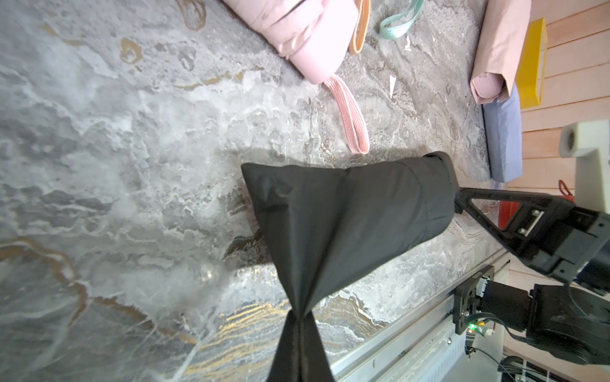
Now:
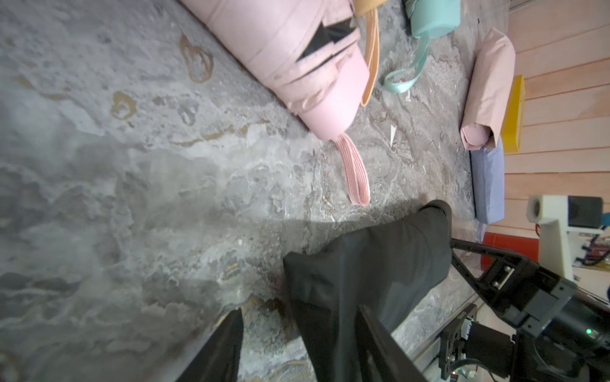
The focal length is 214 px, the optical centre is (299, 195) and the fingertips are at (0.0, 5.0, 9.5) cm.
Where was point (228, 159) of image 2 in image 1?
[227, 104]
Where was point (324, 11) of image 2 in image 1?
out of view
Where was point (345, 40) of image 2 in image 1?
out of view
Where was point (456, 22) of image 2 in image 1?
out of view
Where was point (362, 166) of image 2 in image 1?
[358, 112]
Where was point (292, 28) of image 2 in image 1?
out of view
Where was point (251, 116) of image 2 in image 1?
[245, 62]
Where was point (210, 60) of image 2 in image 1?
[203, 8]
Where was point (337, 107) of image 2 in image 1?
[325, 44]
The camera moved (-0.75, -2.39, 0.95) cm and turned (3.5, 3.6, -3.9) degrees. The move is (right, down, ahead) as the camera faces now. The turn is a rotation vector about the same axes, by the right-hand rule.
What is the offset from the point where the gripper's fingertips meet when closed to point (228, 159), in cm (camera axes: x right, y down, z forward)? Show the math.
Same point in image 1: (227, 104)
Lens distortion: small
With the camera's turn undone = (227, 104) rotated by (-3.5, -3.6, 3.9) degrees = (220, 112)
Shift in y = 112 - 159 = -47 px
Pixels from centre = 112 - 195 = -83 px
Depth = (focal length * move down - pixels from centre * move ahead) / shift = (214 * (-2.39) - (-83) * 0.95) / (-47) = (-511.46 - (-78.85)) / (-47) = -432.61 / (-47) = 9.2 cm
Right of the camera: about -3.0 cm
Down from the camera: about -1.4 cm
Offset = (right, down, depth) - fingertips = (-3.0, -1.4, 9.2) - (0.0, 5.0, 9.5) = (-3.0, -6.4, -0.3) cm
If I closed now, would that point be between the fingertips? no
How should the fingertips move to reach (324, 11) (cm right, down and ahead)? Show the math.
Same point in image 1: out of view, so can't triangulate
Depth by eye: about 8.7 cm
Right of the camera: about 1.0 cm
Down from the camera: about -7.0 cm
Offset = (right, down, depth) - fingertips = (1.0, -7.0, 8.7) - (0.0, 5.0, 9.5) = (1.0, -12.0, -0.8) cm
If I closed now, would that point be between the fingertips? no
